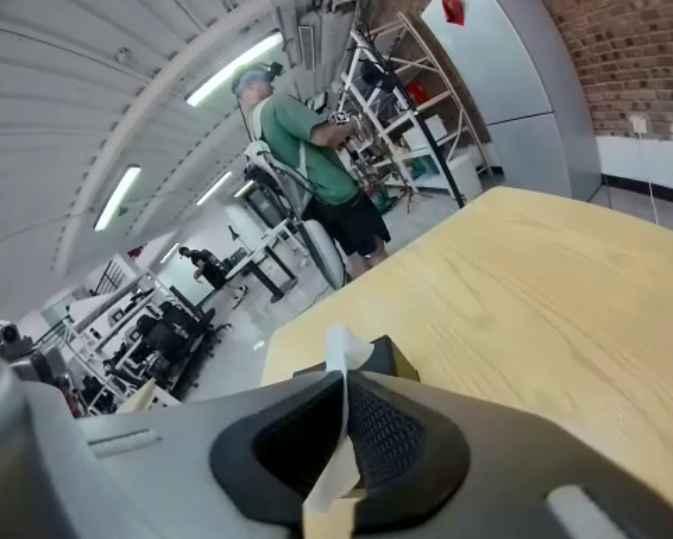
**Question:** Which is more close to camera, point [268, 102] or point [198, 224]?
**Answer:** Point [268, 102] is in front.

**Question:** Give me the depth of point [312, 239]. [meters]
**Answer:** Close to 1.02 m.

**Question:** Can you tell if point [165, 162] is more than 2 m away from the camera?
**Answer:** Yes

**Question:** what depth is point [440, 201] at
[meters]
**Answer:** Depth: 2.21 m.

